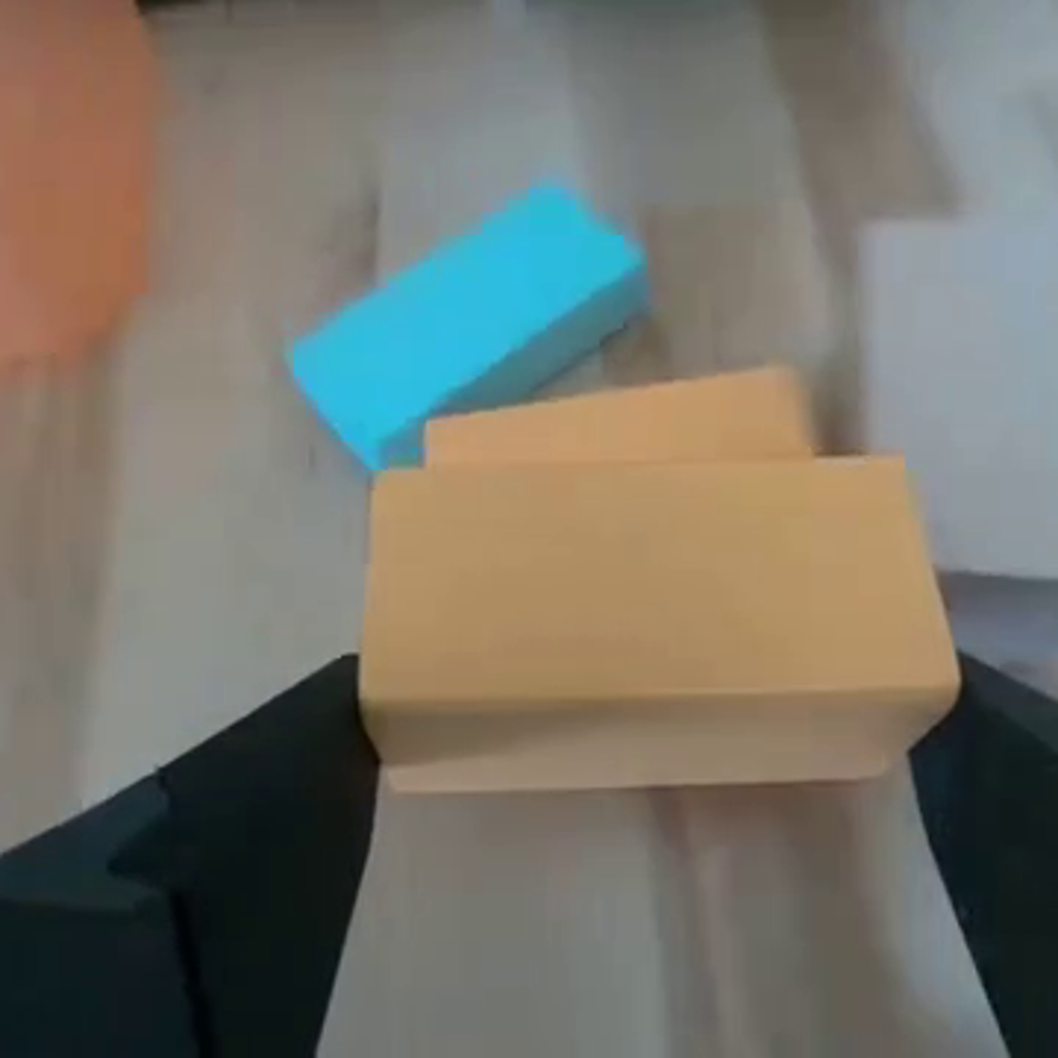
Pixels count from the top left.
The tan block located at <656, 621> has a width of 0.04 metres.
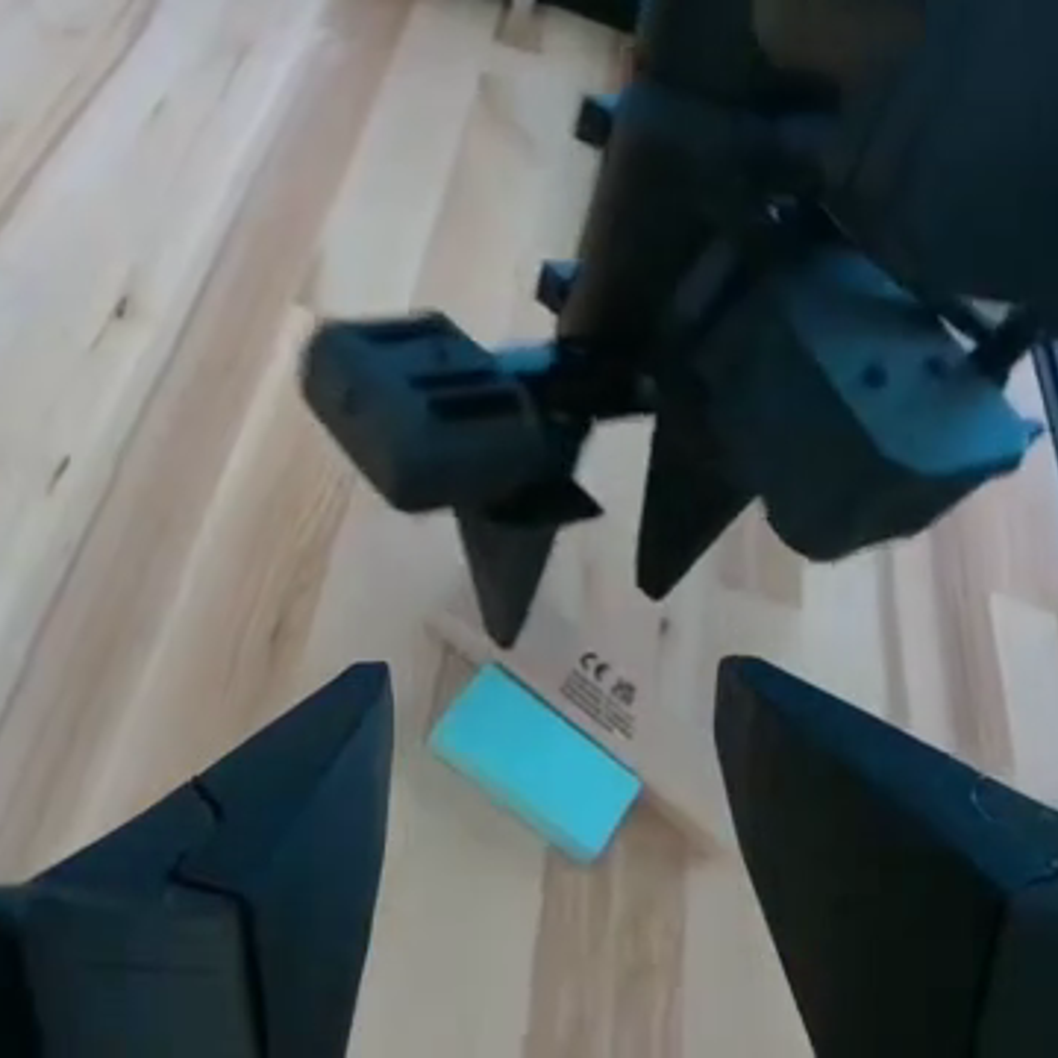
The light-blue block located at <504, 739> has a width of 0.03 metres.
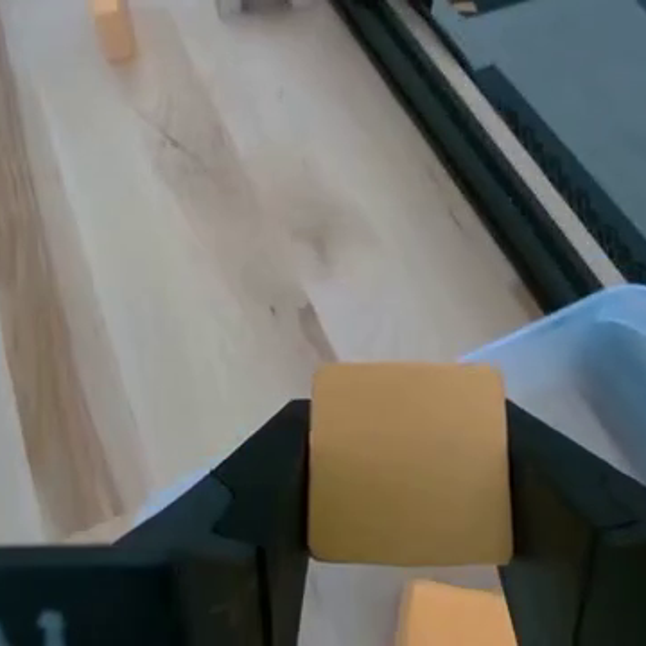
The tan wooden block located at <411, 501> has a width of 0.03 metres.
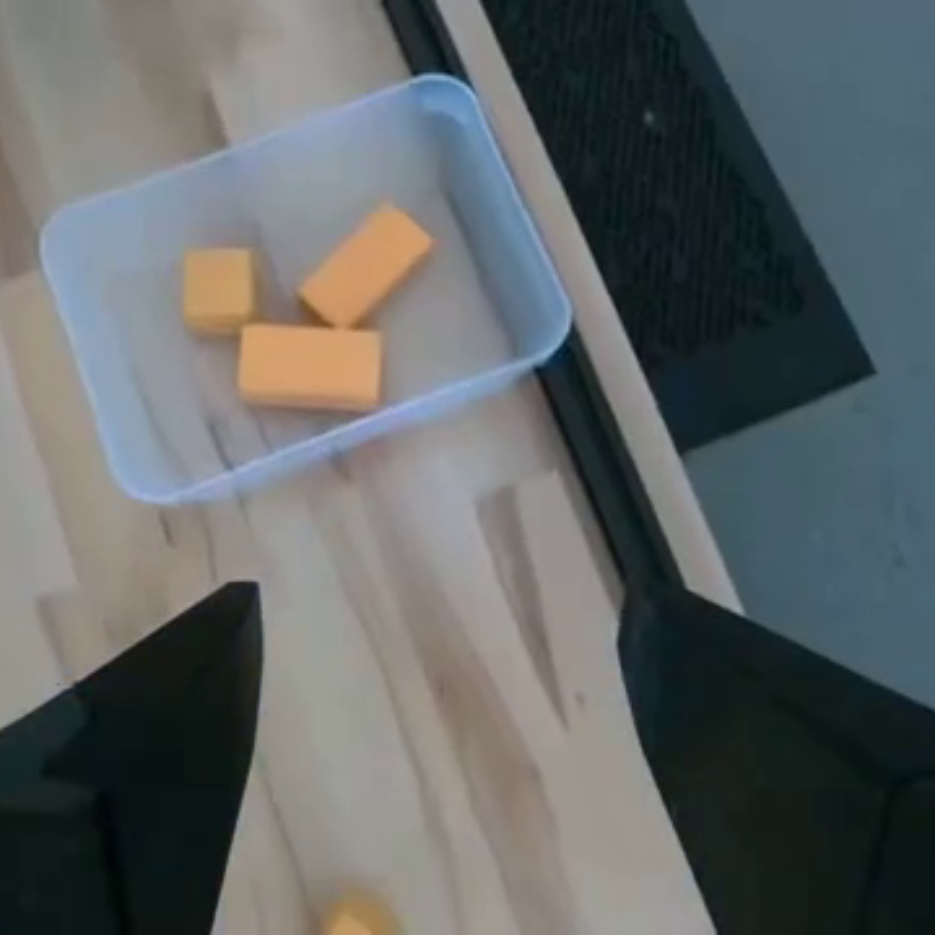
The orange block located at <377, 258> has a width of 0.03 metres.
